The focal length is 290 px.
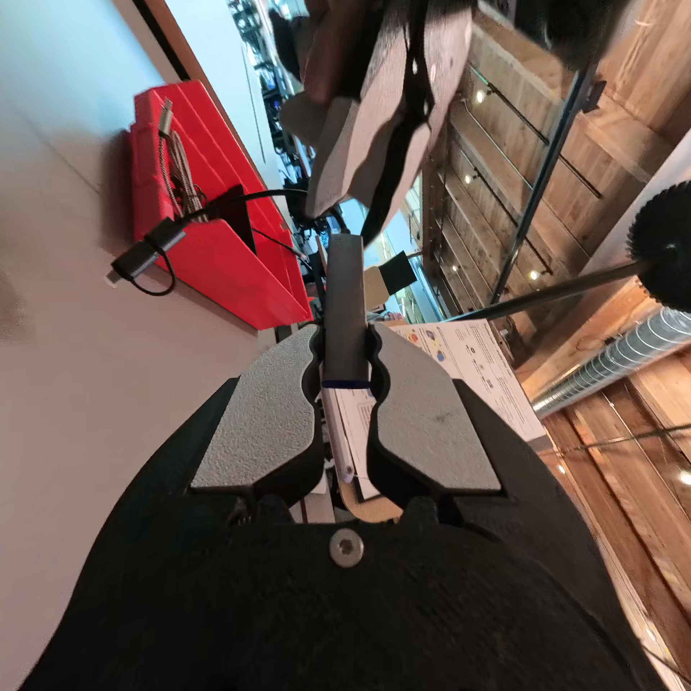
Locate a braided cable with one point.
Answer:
[179, 157]

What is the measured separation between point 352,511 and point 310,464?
0.414 metres

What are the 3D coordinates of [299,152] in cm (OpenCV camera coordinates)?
(-47.9, -201.9, 302.6)

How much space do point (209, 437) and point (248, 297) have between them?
0.368 m

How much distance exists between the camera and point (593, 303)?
260.8 centimetres

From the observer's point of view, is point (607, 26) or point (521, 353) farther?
point (521, 353)

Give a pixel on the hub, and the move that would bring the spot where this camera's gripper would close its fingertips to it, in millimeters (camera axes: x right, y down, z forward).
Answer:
(344, 299), offset (-1, -16, 5)

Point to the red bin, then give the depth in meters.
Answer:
(224,261), 0.330 meters

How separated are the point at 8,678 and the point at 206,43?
103.8 centimetres

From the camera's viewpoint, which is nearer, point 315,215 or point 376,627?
point 376,627

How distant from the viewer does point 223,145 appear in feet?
1.350

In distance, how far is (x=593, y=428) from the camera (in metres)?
3.664

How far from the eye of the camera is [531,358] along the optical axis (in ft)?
13.560

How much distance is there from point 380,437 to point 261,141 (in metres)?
1.159

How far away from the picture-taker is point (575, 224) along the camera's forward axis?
333.0cm

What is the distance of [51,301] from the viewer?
201 millimetres

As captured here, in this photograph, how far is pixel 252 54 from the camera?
4.480 metres

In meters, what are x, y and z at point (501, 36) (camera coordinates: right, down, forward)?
(1.731, -3.421, 3.210)

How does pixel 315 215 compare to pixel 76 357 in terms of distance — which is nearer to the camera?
pixel 315 215

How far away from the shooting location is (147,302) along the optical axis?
0.289 meters
